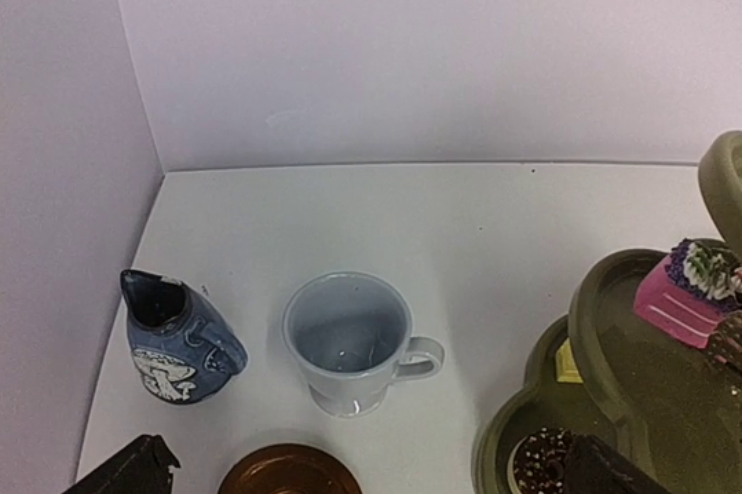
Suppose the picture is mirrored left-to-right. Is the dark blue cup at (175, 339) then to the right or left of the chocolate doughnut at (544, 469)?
Right.
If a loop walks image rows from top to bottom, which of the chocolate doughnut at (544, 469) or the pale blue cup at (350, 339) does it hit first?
The pale blue cup.
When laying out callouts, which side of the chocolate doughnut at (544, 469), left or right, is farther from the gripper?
Right.
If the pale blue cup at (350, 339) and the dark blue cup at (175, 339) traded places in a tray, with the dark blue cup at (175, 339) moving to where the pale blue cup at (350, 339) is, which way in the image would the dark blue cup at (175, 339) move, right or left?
Right.
